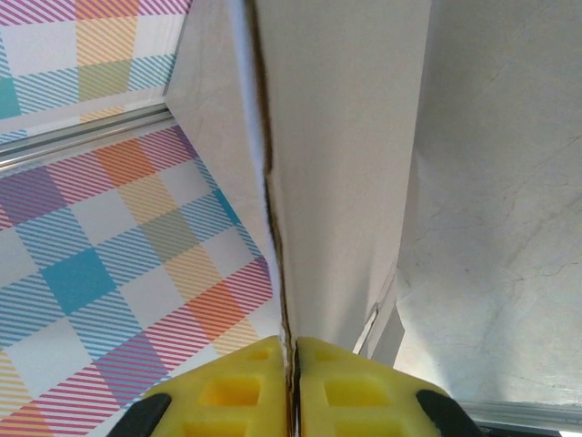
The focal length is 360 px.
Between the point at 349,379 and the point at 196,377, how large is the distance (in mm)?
30

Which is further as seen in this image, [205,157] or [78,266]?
[205,157]

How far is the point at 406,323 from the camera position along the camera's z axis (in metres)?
0.51

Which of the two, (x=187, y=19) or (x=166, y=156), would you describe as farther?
(x=166, y=156)

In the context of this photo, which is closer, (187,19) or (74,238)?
(187,19)

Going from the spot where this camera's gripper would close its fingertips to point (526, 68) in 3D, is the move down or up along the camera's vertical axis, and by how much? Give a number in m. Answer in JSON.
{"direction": "up", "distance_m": 0.156}

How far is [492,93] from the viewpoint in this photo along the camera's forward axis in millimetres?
309

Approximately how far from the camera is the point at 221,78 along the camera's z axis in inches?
22.58

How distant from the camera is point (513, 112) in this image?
30.4cm

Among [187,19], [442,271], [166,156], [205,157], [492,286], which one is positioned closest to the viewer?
[492,286]

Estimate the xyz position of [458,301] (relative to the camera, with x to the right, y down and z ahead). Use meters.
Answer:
(0.207, 0.099, 0.427)

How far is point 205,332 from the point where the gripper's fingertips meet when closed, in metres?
0.63

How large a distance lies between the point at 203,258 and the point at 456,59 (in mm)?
563

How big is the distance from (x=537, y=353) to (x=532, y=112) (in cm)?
25.8

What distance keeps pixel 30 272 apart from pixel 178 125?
0.38 meters

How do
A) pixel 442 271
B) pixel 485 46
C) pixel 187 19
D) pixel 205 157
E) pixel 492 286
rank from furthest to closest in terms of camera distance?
pixel 205 157 > pixel 187 19 > pixel 442 271 > pixel 492 286 > pixel 485 46

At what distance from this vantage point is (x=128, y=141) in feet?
2.42

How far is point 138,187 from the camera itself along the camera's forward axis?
2.341ft

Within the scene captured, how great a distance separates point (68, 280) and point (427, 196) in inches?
22.83

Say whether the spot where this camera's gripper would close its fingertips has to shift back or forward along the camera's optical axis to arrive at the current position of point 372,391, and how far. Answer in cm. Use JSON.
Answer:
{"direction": "back", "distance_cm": 2.2}

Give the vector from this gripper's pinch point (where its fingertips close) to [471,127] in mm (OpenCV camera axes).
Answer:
(173, -122, 242)

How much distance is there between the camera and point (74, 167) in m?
0.67

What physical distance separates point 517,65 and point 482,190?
11.6cm

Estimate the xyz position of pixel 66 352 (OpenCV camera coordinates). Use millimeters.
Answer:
(-351, 212, 565)

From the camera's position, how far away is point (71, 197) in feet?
2.13

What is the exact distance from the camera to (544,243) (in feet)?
1.08

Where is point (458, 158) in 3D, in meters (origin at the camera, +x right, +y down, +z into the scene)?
(0.172, -0.061, 0.355)
